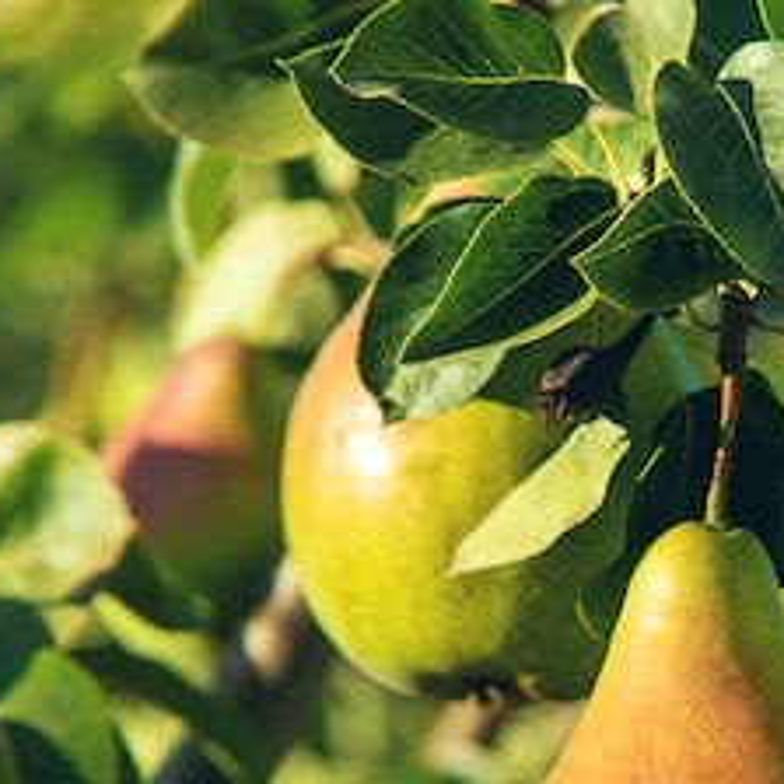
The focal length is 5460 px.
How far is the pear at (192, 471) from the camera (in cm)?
108.3
